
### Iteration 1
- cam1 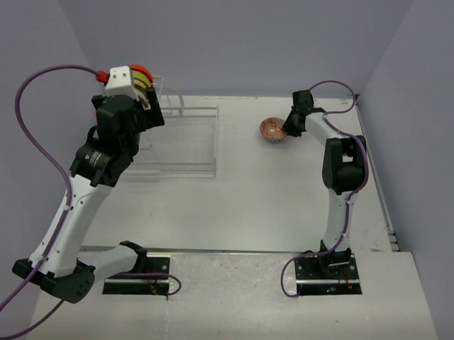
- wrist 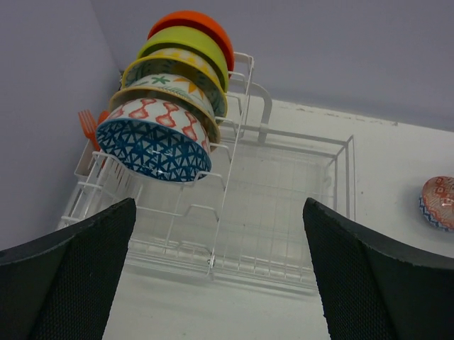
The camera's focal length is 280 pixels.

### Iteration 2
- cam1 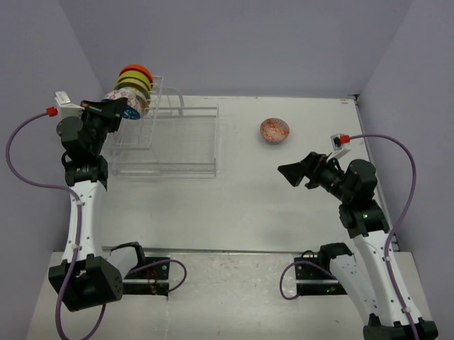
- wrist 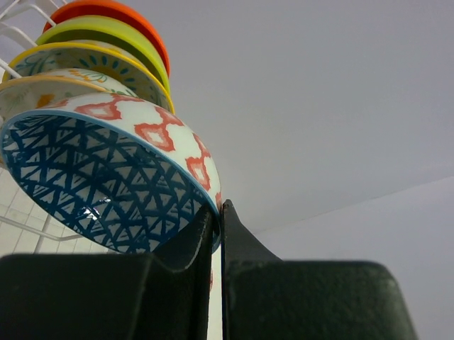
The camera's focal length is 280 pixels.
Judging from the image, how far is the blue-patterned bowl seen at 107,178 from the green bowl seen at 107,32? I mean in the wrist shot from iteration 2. approx. 0.108 meters
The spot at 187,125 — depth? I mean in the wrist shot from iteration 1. approx. 0.247 meters
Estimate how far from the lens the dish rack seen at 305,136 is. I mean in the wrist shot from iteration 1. approx. 0.517 meters
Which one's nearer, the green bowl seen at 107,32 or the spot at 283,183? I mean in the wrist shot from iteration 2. the green bowl seen at 107,32
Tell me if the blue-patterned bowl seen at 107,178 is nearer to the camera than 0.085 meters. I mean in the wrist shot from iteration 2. no
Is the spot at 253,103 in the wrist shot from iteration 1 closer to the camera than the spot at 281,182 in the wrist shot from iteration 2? yes
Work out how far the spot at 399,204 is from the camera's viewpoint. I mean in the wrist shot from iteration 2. approx. 0.951 meters
